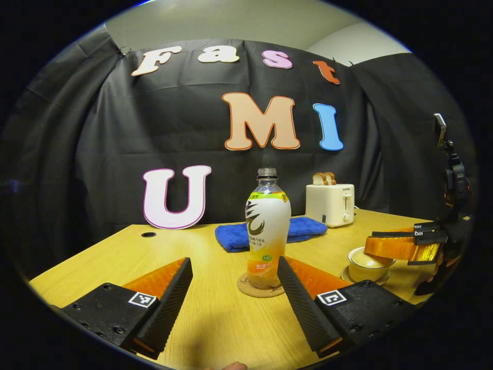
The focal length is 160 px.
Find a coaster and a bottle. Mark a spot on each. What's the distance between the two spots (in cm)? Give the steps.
Coaster: pixel (256, 292), depth ≈ 21.1 cm
Bottle: pixel (267, 231), depth ≈ 20.3 cm
Gap in the image plane ≈ 12.6 cm
Depth gap = 21.1 − 20.3 = 0.8 cm
Distance = √(gap in the image plane² + depth gap²) = √(12.6² + 0.8²) = 12.6 cm
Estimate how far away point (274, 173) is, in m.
0.22
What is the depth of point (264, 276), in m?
0.21
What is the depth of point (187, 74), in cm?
65.7
